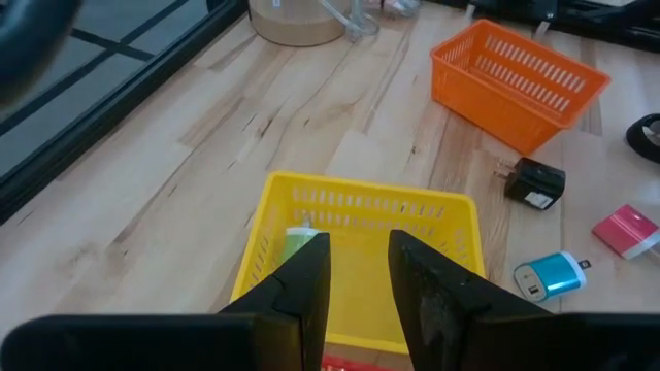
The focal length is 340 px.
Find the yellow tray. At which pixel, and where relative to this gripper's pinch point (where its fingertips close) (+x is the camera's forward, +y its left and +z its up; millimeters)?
[355, 210], offset (157, -8, 2)

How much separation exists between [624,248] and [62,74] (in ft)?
7.590

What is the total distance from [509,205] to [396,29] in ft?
1.007

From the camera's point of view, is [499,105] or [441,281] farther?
[499,105]

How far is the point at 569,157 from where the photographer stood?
34.8 cm

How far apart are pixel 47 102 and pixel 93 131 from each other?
5.780ft

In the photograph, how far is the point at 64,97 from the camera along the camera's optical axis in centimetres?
164.4

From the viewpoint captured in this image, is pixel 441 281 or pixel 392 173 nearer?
pixel 441 281

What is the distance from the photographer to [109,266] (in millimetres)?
263

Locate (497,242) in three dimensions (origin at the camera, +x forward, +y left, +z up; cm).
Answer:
(28.7, -14.3, -4.6)

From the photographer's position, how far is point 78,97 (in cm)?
164.7

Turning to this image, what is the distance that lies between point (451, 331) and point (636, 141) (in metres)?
0.420

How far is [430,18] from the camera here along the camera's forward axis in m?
0.501

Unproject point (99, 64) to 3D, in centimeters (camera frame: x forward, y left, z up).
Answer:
(180.4, 127.0, 68.0)

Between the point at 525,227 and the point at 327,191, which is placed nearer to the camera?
the point at 327,191

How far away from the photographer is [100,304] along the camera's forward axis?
0.246m

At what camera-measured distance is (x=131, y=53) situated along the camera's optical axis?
1.867 metres

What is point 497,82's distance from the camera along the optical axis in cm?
41.4
